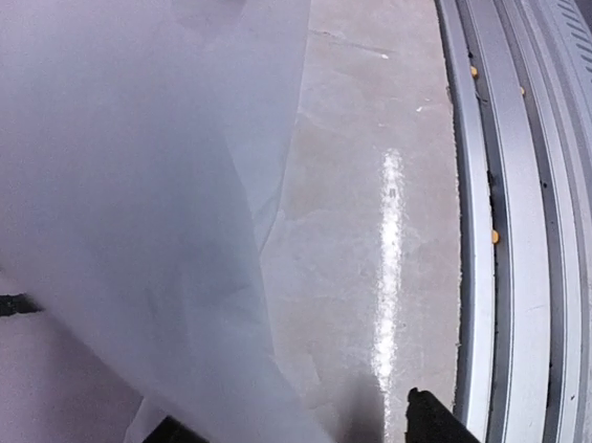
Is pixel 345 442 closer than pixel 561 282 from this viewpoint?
Yes

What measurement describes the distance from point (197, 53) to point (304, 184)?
77mm

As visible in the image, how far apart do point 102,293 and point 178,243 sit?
34 mm

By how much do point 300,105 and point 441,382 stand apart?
0.394 ft

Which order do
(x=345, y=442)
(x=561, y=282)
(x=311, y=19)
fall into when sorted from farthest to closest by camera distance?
(x=311, y=19), (x=561, y=282), (x=345, y=442)

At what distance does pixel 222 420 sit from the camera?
0.346 ft

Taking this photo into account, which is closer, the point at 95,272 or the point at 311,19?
the point at 95,272

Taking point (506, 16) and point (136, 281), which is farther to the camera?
point (506, 16)

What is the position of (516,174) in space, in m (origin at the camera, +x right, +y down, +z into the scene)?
(0.097, -0.021, 0.143)

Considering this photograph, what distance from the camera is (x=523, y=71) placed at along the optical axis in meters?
0.17

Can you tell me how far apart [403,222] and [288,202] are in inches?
1.70

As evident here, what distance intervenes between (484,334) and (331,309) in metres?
0.06

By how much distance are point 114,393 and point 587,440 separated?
0.19 m

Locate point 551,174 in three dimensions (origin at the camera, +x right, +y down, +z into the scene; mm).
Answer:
(120, -23, 145)

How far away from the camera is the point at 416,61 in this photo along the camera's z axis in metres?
0.16

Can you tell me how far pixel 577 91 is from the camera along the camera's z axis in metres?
0.16

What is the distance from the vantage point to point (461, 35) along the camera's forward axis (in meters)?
0.17

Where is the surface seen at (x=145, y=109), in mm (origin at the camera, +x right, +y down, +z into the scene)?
(-63, -47, 140)

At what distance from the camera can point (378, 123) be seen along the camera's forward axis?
147 millimetres

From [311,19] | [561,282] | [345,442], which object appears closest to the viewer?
[345,442]

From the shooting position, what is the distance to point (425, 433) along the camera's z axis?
76 mm

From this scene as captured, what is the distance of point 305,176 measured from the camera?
0.14 m

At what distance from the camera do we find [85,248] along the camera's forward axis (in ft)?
0.40
